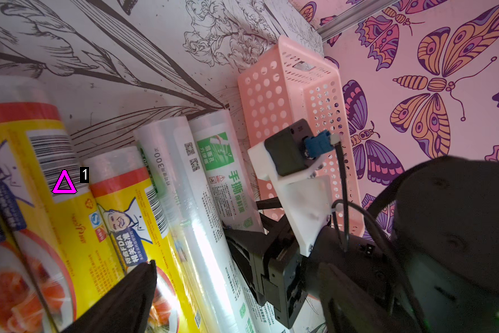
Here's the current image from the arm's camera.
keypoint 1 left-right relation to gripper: left
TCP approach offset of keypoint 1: 3 cm
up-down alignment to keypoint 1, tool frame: up 3 cm
